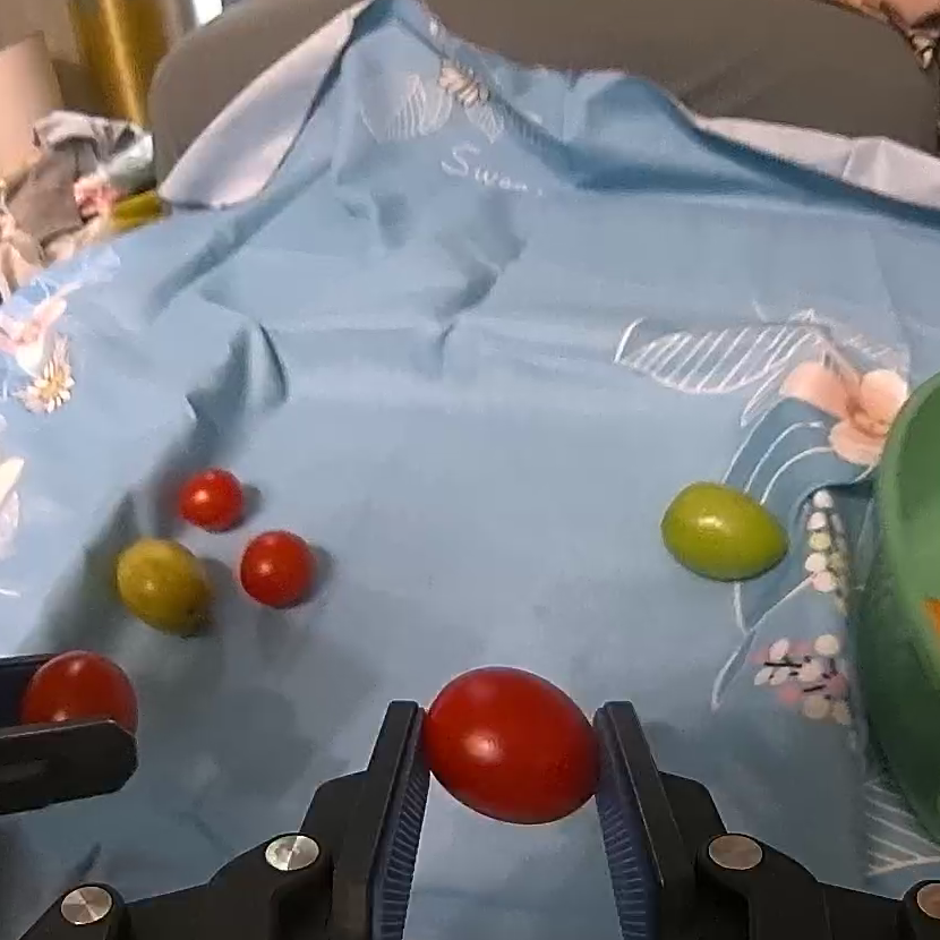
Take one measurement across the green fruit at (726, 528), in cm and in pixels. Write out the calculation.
Real span ≈ 3.2 cm
Edges: (703, 575), (744, 494)
Span in pixels = sqrt((744 - 703)^2 + (575 - 494)^2) = 91 px
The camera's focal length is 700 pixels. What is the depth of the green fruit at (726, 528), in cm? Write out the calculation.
Depth = focal length * real span / span in pixels = 700 * 3.2 / 91 = 24.6 cm
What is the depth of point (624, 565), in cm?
25.9
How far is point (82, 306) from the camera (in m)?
0.41
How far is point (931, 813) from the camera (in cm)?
14.7
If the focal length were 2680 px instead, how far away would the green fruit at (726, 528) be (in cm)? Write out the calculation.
Depth = focal length * real span / span in pixels = 2680 * 3.2 / 91 = 94.2 cm
